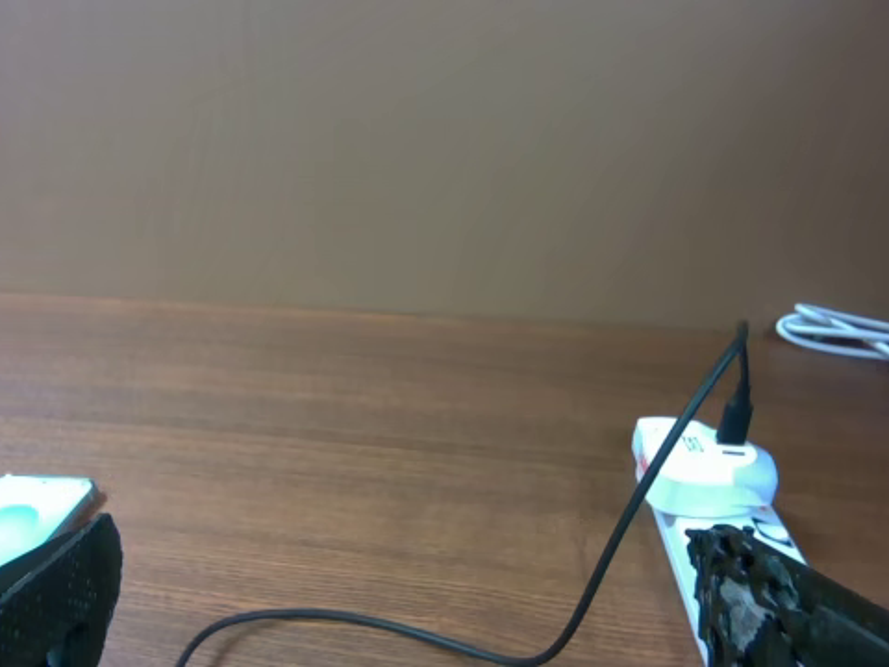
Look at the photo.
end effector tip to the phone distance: 35.1cm
